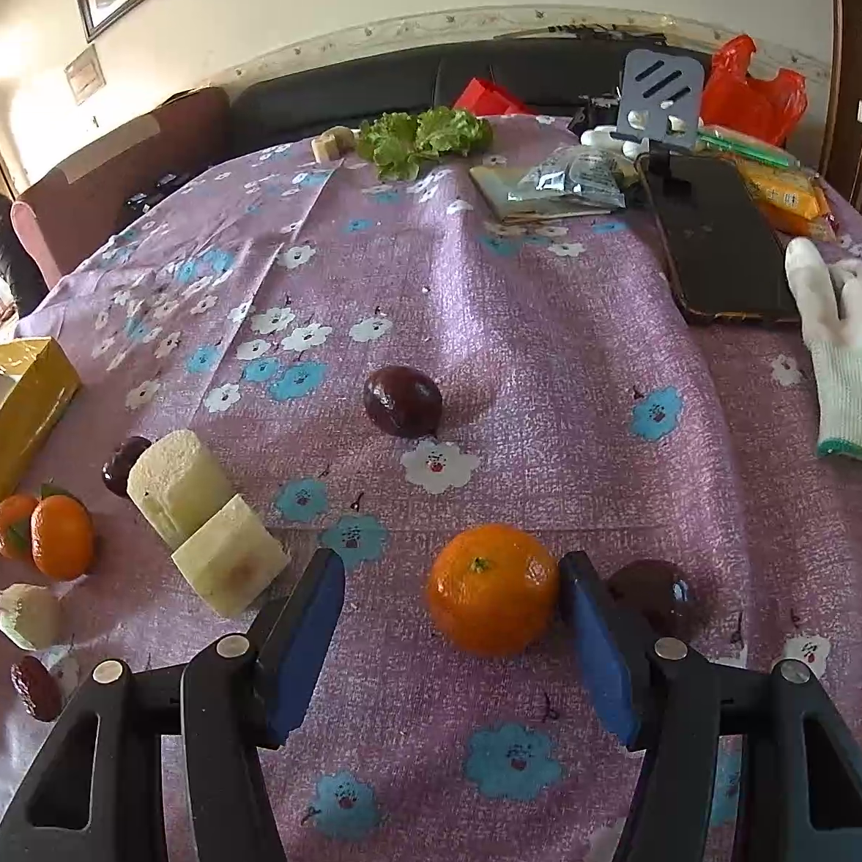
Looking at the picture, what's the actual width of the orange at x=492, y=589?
Maybe 3.3 centimetres.
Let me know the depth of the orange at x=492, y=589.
That's 10.3 centimetres.
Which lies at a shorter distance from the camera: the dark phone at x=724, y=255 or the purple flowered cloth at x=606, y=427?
I'd say the purple flowered cloth.
